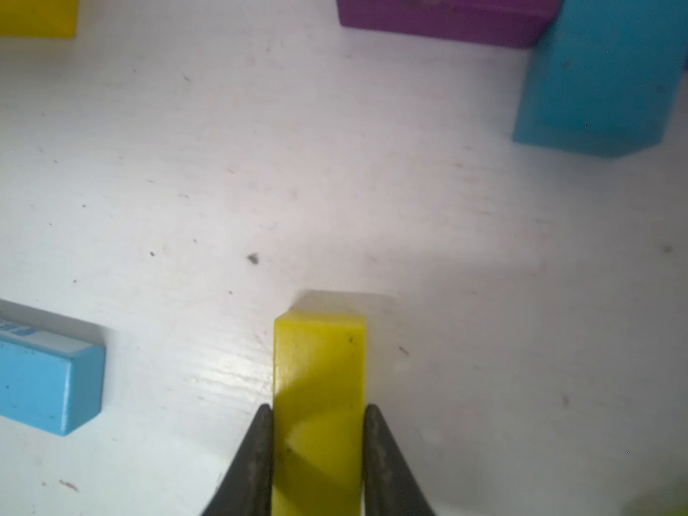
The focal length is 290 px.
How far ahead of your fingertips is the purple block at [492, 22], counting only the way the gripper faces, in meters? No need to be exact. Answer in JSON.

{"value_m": 0.04}

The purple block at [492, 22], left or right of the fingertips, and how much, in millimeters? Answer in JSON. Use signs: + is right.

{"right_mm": 48}

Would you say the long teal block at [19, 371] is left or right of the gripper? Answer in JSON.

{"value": "left"}

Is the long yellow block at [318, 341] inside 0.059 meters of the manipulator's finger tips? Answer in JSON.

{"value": true}

